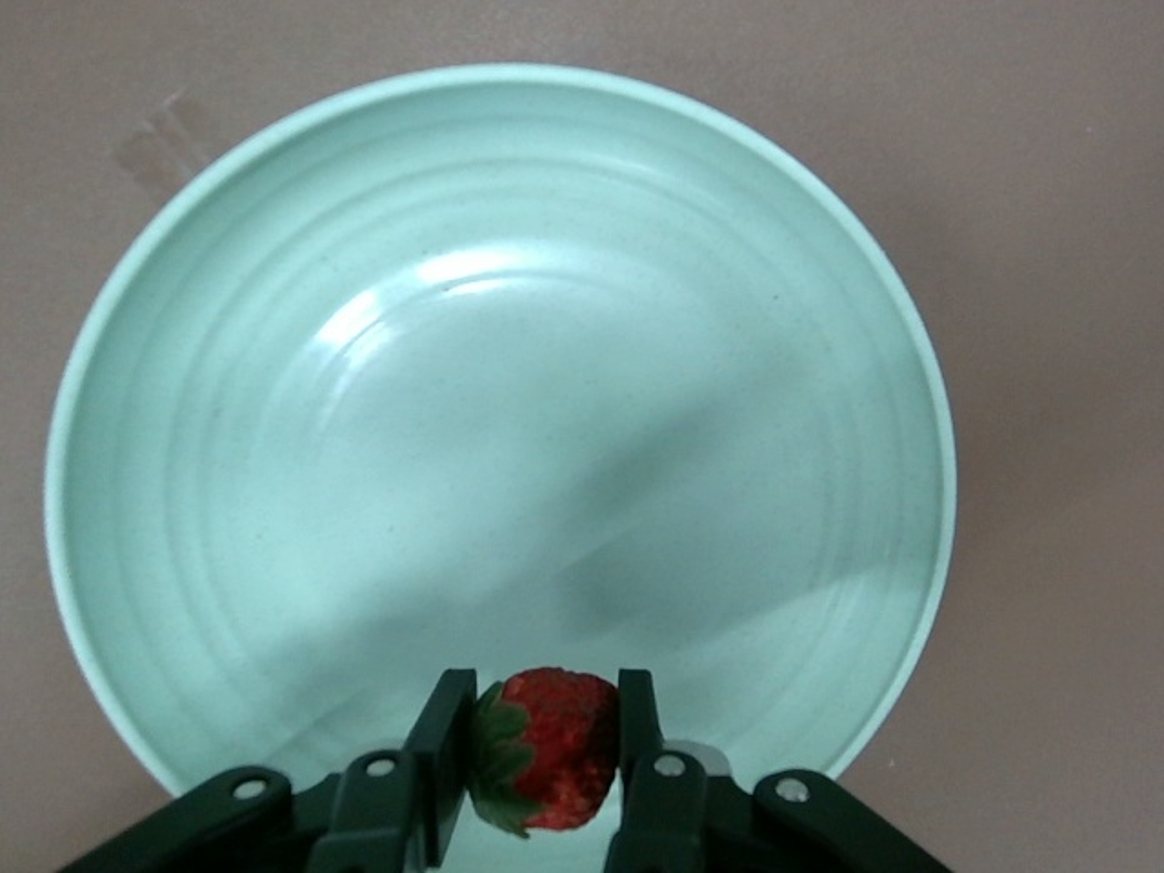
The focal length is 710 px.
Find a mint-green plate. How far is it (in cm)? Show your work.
Position in the image: (275, 328)
Edges: (50, 433), (950, 422)
Apparent span = √((950 - 50)² + (433 - 422)²) = 900 px
Actual span ≈ 18.7 cm
Distance from the camera = focal length · actual span / apparent span = 710 · 18.7 / 900 = 14.8 cm
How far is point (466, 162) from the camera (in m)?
0.148
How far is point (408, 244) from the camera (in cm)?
15.6
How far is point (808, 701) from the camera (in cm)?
18.1
